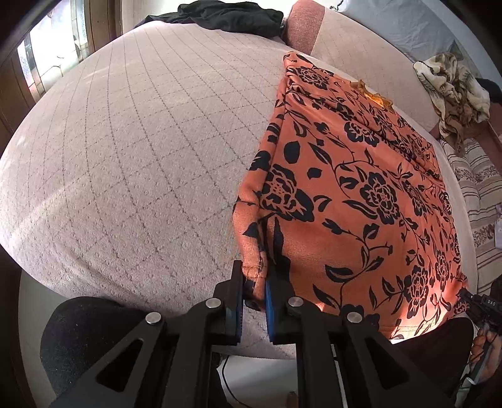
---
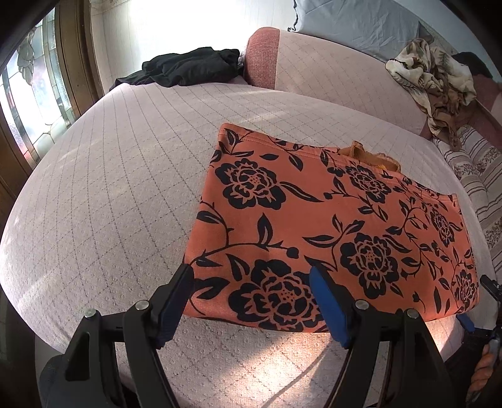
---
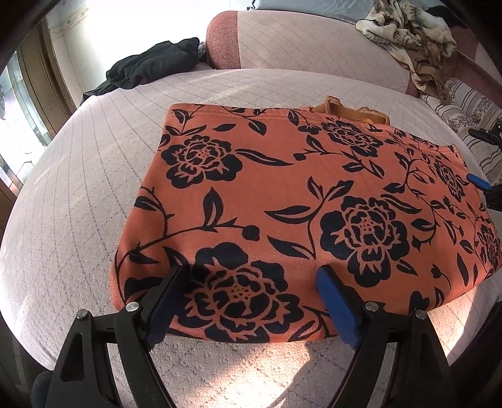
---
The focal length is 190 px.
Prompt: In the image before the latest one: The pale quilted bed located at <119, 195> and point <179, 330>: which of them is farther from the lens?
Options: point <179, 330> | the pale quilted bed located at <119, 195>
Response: the pale quilted bed located at <119, 195>

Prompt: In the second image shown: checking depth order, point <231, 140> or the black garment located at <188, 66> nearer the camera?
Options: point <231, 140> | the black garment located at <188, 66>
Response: point <231, 140>

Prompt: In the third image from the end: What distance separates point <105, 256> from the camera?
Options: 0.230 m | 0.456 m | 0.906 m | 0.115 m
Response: 0.115 m

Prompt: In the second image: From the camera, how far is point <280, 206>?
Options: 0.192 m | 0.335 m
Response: 0.192 m

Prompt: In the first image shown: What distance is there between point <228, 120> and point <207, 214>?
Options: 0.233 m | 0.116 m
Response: 0.116 m

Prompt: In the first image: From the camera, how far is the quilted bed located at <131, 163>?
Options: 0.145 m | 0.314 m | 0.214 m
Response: 0.145 m

